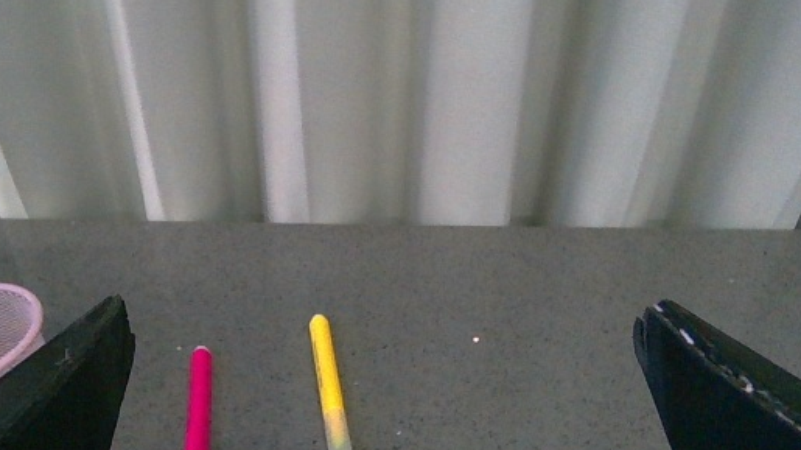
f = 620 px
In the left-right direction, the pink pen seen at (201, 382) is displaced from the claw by 9.9 centimeters left.
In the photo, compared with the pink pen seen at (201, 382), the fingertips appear higher.
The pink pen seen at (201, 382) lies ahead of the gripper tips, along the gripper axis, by 24.1 centimeters.
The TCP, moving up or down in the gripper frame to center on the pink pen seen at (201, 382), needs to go 28.6 centimeters down.
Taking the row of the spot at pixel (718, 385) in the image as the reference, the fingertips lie above it.
